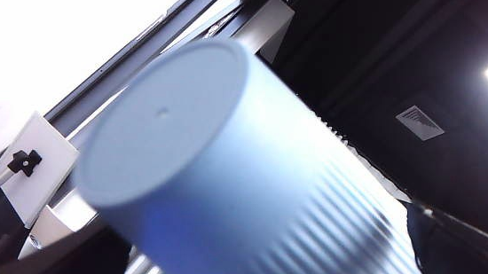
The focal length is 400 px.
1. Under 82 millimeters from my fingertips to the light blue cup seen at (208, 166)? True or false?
True
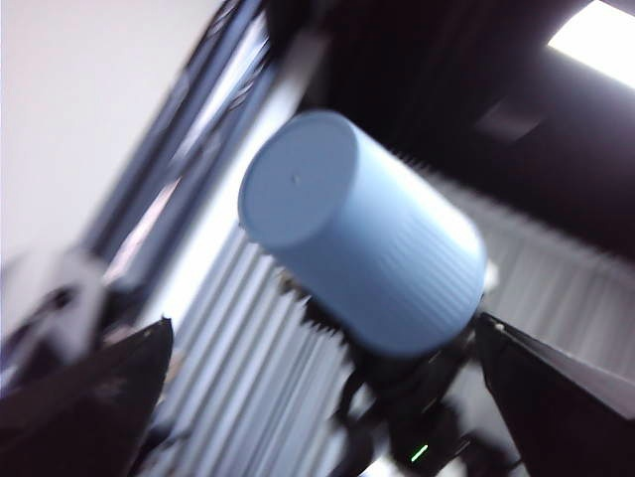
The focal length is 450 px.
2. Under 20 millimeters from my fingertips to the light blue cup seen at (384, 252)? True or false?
False
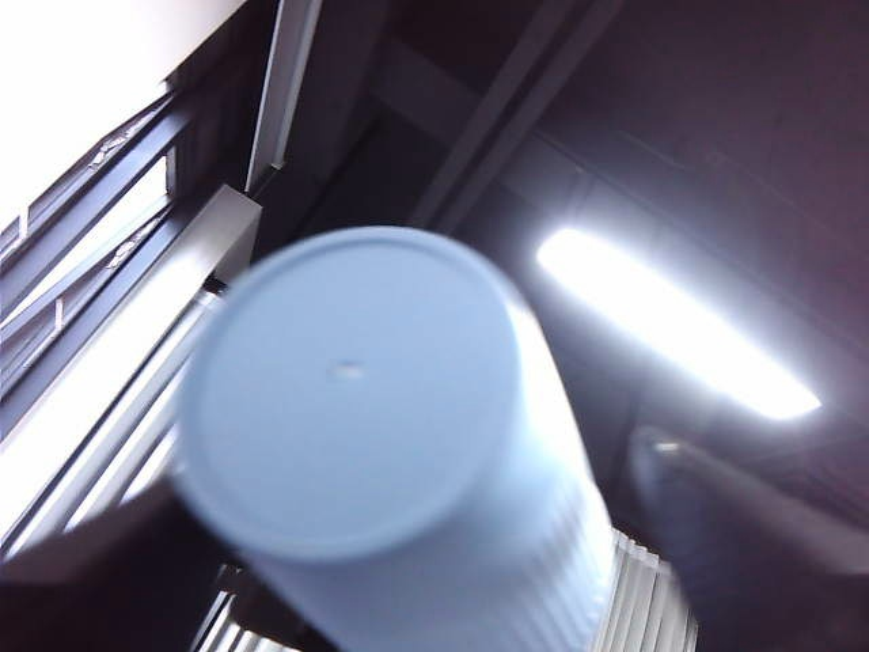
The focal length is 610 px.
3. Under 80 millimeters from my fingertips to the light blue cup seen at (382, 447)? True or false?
True
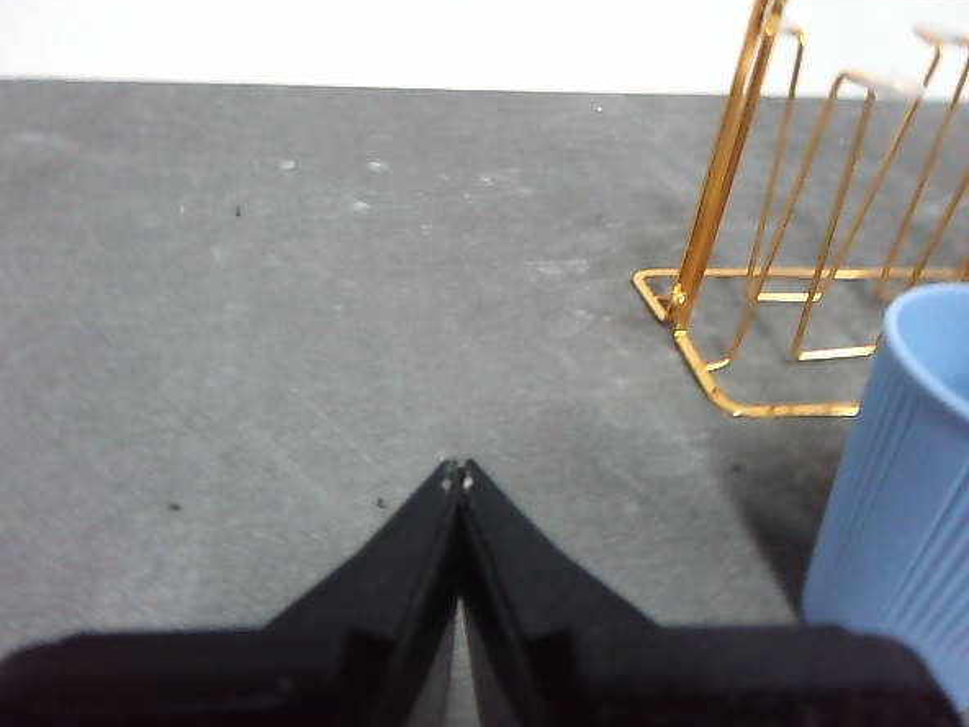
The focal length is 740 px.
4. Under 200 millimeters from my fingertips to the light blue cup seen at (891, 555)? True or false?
True
